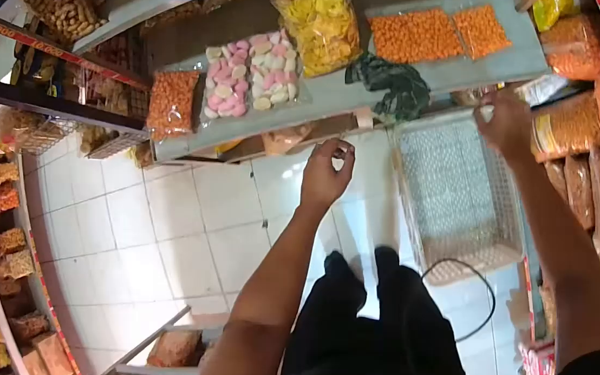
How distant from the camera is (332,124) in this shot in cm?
113.2

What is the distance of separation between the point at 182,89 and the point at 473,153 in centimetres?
111.8

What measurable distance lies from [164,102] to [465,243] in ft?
3.93

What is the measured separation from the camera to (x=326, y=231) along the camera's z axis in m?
1.39

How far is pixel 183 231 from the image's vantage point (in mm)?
1466

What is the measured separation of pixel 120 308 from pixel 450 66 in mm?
1781

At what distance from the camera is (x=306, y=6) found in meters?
0.58

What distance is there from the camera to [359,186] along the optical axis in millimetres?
1347

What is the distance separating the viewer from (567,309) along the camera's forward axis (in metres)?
0.28

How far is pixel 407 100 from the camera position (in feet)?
2.37

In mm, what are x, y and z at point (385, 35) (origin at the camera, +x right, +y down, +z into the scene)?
(193, -365, 720)

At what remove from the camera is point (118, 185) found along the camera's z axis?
147.1cm

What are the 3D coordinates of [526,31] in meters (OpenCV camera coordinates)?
(0.570, -0.411, 0.643)

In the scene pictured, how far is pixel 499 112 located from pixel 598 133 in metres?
0.46

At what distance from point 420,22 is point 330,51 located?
22.9cm

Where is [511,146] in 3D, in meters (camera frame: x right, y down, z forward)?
(0.338, -0.065, 0.456)

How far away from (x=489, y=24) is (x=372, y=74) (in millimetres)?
337

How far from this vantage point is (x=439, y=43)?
678mm
